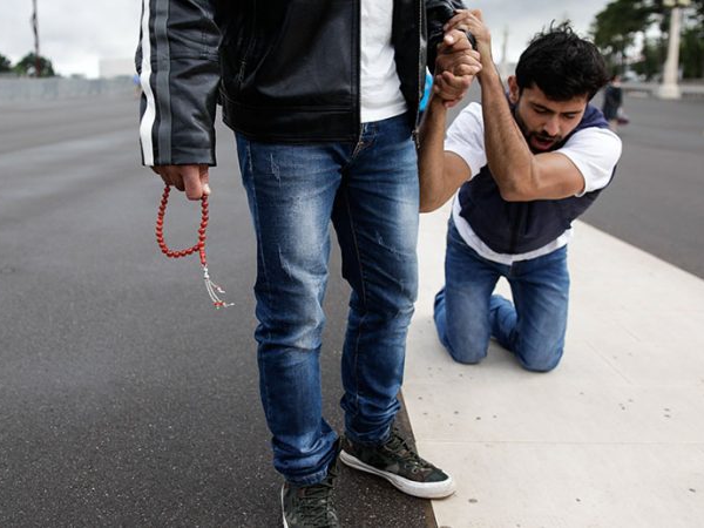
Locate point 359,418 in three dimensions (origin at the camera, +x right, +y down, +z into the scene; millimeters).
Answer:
(24, 493, 2463)

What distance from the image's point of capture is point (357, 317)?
2.37 meters

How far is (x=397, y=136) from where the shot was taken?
213 centimetres

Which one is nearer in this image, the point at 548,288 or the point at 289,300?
the point at 289,300

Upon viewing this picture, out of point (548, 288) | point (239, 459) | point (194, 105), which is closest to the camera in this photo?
point (194, 105)

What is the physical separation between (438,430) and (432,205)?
87 cm

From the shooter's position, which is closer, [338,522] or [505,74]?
[338,522]

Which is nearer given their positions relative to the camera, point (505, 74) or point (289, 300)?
point (289, 300)

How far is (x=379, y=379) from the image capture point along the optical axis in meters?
2.39

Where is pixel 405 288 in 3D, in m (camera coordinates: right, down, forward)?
(0.16, 0.07, 2.25)

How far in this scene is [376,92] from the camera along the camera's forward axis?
2.05 meters

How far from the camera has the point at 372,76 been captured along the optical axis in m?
2.04

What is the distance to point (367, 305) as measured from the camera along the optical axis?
7.58 feet

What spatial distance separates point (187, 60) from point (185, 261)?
11.9ft

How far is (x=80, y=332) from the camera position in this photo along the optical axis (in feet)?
12.5

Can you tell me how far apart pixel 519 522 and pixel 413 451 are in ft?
1.33

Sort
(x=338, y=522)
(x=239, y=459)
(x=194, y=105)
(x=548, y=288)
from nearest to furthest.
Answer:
(x=194, y=105), (x=338, y=522), (x=239, y=459), (x=548, y=288)

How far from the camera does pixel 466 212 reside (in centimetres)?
350

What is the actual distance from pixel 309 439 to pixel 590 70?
1641mm

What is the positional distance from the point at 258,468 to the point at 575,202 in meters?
1.69

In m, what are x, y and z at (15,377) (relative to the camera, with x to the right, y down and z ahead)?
(-1.43, 0.48, 3.23)

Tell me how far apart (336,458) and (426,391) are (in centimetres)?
100

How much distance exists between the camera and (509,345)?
365cm
